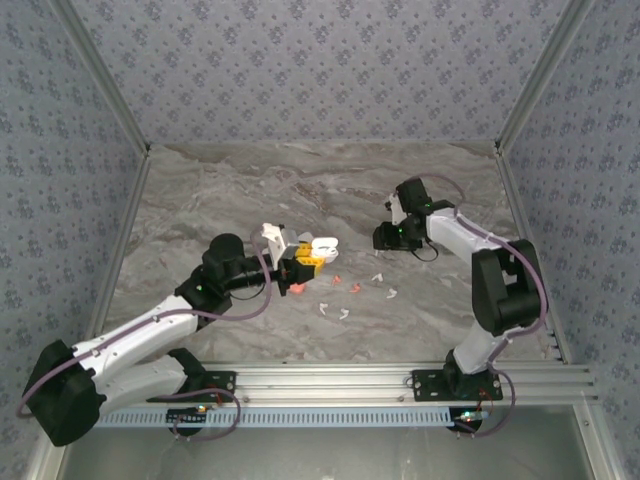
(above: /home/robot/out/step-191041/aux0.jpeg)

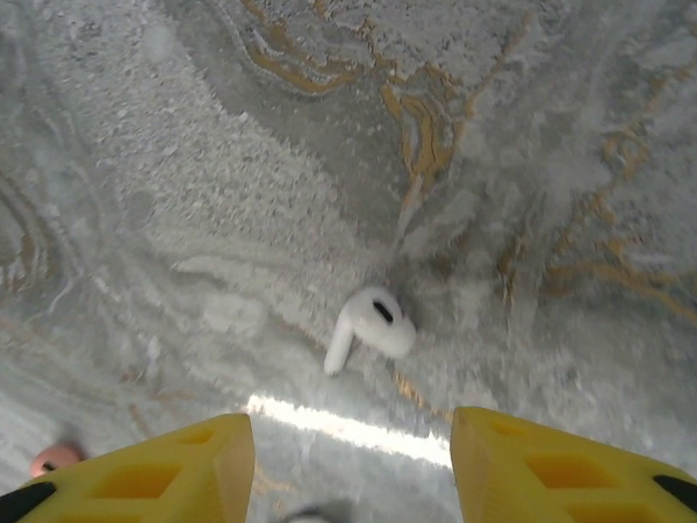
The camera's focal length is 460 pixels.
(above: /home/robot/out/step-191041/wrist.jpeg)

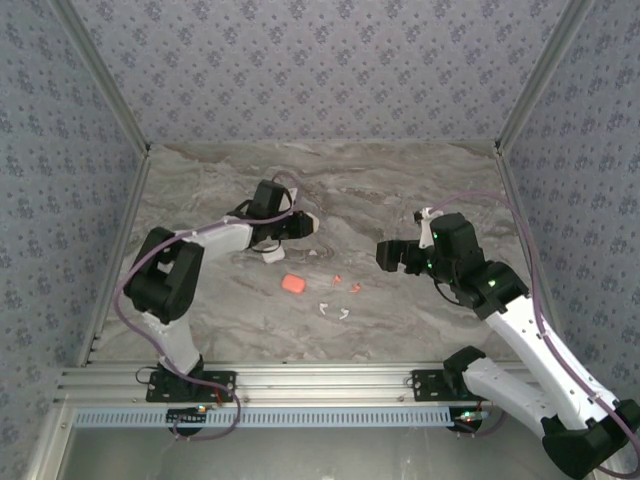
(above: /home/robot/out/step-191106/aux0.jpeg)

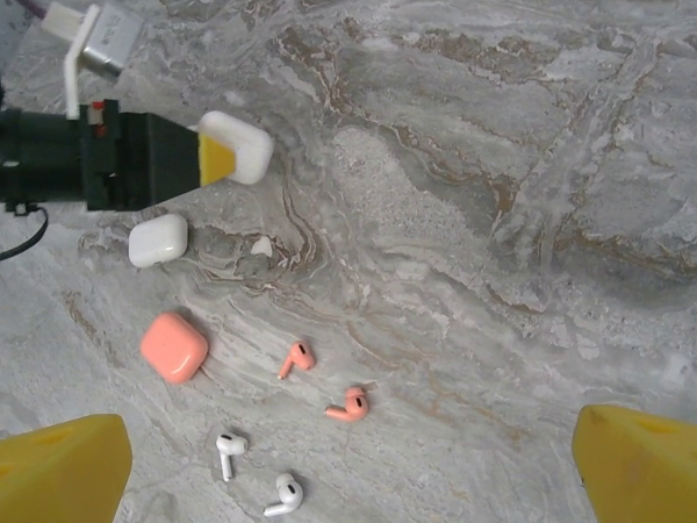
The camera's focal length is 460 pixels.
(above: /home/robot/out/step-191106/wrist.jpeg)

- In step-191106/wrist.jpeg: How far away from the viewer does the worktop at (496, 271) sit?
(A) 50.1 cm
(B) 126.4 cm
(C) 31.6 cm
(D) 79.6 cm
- (C) 31.6 cm
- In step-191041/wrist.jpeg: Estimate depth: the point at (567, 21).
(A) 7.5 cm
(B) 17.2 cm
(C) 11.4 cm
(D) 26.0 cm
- (C) 11.4 cm
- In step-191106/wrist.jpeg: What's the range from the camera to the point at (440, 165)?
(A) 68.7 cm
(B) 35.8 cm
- (B) 35.8 cm
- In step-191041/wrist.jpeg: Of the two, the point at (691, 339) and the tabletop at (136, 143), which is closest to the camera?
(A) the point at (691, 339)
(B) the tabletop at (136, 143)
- (A) the point at (691, 339)
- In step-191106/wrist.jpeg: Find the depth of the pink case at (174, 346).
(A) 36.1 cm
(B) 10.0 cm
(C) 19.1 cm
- (A) 36.1 cm
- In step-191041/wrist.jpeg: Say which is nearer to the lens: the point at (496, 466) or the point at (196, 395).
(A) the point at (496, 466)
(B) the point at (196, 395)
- (A) the point at (496, 466)
